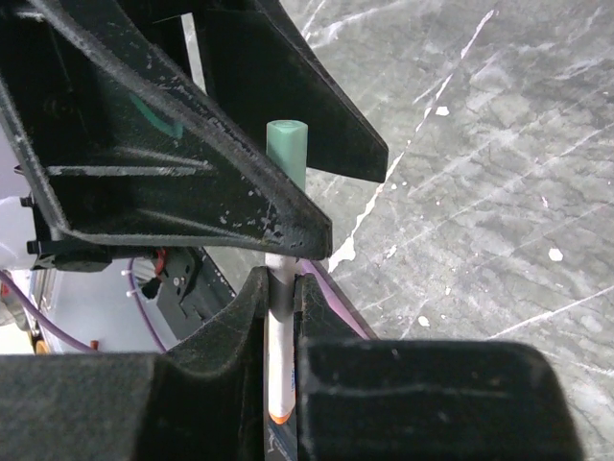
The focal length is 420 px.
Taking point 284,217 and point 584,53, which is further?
point 584,53

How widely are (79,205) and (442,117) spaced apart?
226 mm

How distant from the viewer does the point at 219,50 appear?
0.150 meters

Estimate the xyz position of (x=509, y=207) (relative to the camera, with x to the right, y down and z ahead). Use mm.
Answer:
(120, -13, 246)

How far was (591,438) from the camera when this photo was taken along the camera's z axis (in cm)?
22.2

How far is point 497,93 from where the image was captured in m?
0.248

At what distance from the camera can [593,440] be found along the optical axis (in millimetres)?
222

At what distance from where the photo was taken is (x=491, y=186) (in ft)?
0.831

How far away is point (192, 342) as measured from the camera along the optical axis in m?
0.084

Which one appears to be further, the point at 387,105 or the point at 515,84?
the point at 387,105

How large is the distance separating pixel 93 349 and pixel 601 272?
2.242 ft

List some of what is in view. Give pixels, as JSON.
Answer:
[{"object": "pen", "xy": [278, 356]}]

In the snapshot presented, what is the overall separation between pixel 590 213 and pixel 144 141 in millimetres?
222

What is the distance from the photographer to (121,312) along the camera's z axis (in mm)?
623

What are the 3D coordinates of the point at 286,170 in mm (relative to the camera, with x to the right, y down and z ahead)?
(-6, -18, 122)

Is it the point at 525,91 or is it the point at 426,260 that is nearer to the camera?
the point at 525,91

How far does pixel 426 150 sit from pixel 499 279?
9.6 centimetres

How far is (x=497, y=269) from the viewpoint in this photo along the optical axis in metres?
0.253
